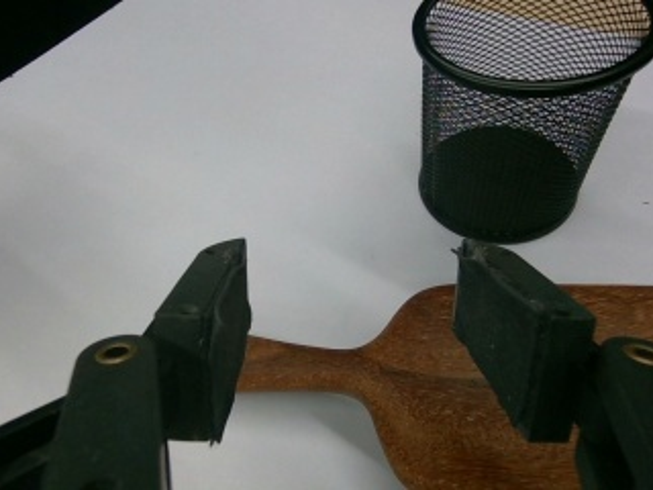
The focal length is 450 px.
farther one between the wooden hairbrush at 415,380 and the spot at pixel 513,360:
wooden hairbrush at 415,380
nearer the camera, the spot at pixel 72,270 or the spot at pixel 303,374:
spot at pixel 303,374
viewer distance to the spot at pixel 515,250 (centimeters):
22.8
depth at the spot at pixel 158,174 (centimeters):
30.1
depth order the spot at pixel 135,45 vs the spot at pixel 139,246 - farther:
spot at pixel 135,45
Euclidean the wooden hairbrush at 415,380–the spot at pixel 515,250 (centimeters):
10.4
